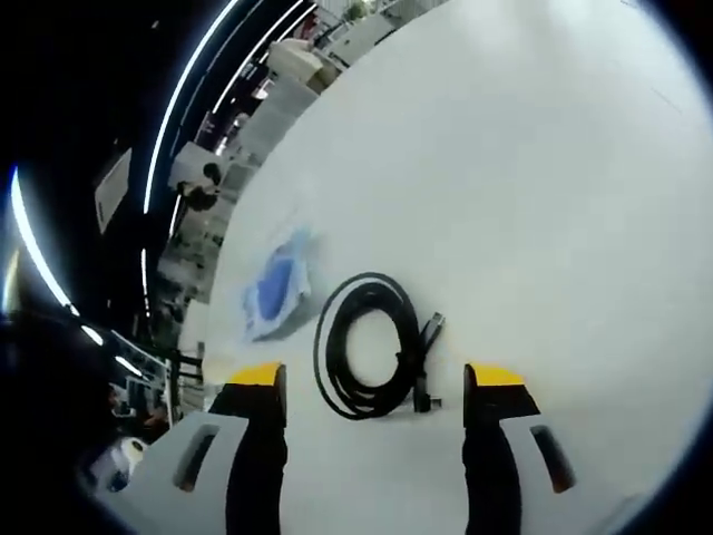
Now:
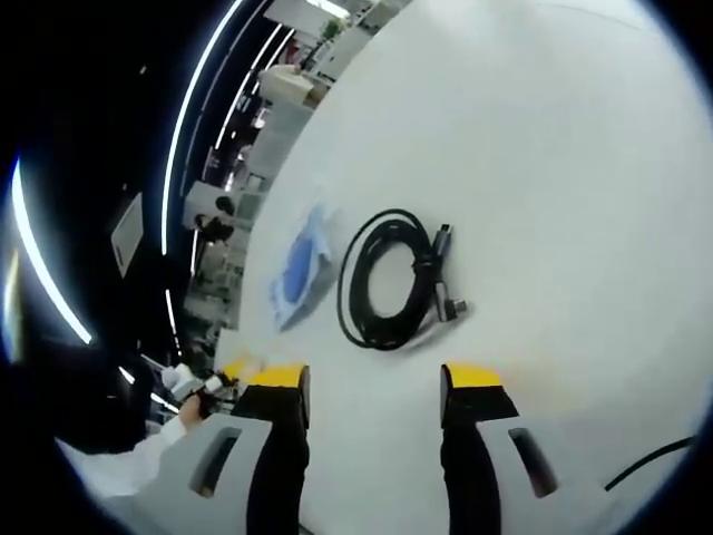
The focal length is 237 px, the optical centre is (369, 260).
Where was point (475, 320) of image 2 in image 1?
[445, 416]
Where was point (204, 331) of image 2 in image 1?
[174, 295]
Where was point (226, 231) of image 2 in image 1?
[209, 201]
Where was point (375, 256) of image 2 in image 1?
[355, 315]
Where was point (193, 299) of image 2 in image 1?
[167, 261]
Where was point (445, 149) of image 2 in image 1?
[457, 217]
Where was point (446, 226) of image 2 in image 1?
[437, 316]
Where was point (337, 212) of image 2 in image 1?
[320, 235]
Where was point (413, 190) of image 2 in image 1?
[412, 253]
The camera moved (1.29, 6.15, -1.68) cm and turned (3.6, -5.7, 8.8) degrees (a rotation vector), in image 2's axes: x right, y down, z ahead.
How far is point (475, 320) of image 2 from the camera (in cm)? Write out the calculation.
Same point in image 1: (445, 416)
Lens distortion: too large to triangulate
Estimated depth: about 12.5 cm
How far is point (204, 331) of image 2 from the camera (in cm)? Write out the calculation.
Same point in image 1: (174, 295)
Lens distortion: too large to triangulate
Estimated depth: about 447.4 cm
